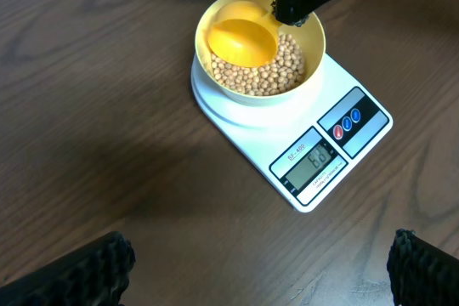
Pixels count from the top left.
Q1. which direction should the robot hand go, and how much, to face the glossy yellow scoop straight on
Give it in cm.
A1. left: 1.7 cm, up: 6.0 cm

Q2. Gripper-to-bowl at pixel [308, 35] alignment offset, please. Give it in cm.
A2. right: 4.6 cm, up: 5.7 cm

Q3. Would you say the display at pixel [314, 161] is less than 30 cm from the gripper's fingertips?
A3. yes

Q4. How far ahead of the fingertips, along the gripper's axis, is the bowl, in cm?
A4. 22.7 cm

Q5. How far forward until the jaws are level with the glossy yellow scoop, in cm?
A5. 19.4 cm

